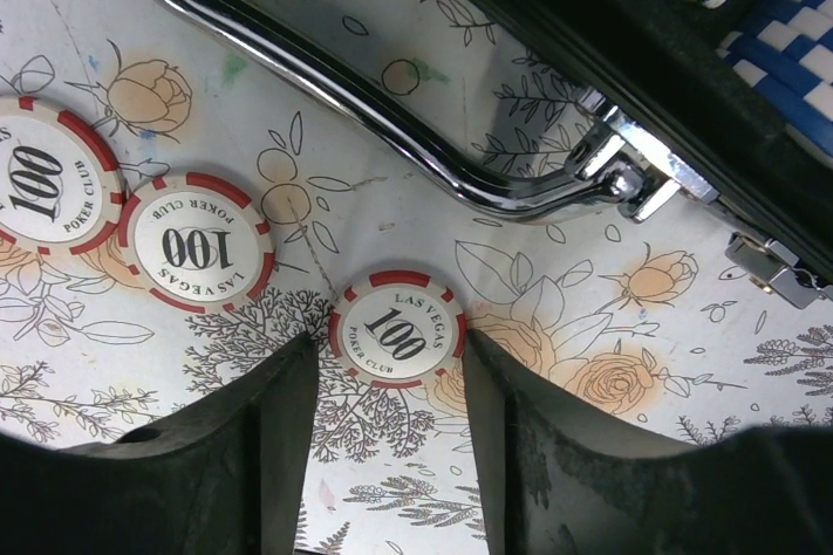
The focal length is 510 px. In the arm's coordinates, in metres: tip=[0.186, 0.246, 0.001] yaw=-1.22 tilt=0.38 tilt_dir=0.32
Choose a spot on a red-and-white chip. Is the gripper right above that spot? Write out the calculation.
Red-and-white chip: at (396, 321)
Going straight down, the gripper lands at: (389, 340)
Error right in the image ≈ 0.002 m
Error up in the image ≈ 0.007 m
Image right, in the arm's axes = (cos(yaw), sin(yaw)) = (cos(-1.22), sin(-1.22)) = (0.344, -0.939)
Image up, in the arm's axes = (-sin(yaw), cos(yaw)) = (0.939, 0.344)
Move = error right * image right + error up * image up = 0.002 * (0.344, -0.939) + 0.007 * (0.939, 0.344) = (0.007, 0.001) m
New position = tip + move = (0.186, 0.246) + (0.007, 0.001) = (0.193, 0.247) m
Length of the move = sqrt(0.007^2 + 0.001^2) = 0.007 m
Lined up (within 0.02 m)? 0.007 < 0.02, so yes
